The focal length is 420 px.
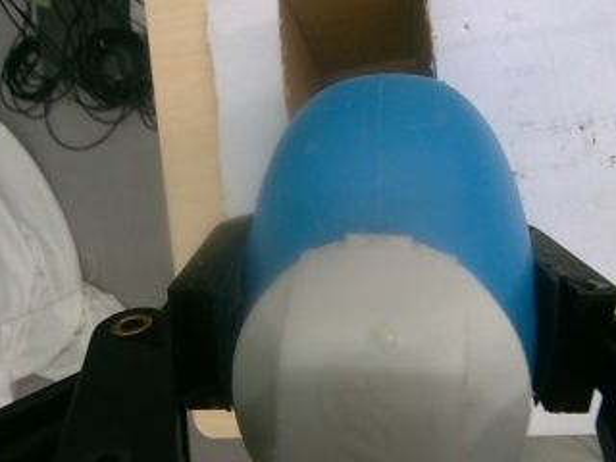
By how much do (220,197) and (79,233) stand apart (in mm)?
1009

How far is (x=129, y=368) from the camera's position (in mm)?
64

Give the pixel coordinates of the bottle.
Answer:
(395, 164)

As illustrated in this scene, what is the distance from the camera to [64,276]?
4.174 ft

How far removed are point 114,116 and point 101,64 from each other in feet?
0.486

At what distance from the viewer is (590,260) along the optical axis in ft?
1.253

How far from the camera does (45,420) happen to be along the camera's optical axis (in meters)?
0.071

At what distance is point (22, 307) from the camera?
127.6 cm

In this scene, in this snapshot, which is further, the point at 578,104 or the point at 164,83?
the point at 164,83

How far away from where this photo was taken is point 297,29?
1.076 feet

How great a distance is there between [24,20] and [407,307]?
1649 mm

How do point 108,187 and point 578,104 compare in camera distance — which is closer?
point 578,104

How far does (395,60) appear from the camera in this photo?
41.2cm

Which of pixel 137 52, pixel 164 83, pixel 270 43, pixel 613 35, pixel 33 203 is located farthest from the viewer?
pixel 33 203

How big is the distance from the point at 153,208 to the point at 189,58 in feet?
2.686

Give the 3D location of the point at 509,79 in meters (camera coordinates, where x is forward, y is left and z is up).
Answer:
(0.399, -0.198, 0.149)

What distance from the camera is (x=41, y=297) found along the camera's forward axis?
127.0 centimetres

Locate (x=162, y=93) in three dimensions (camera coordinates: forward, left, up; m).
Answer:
(0.515, 0.175, 0.166)
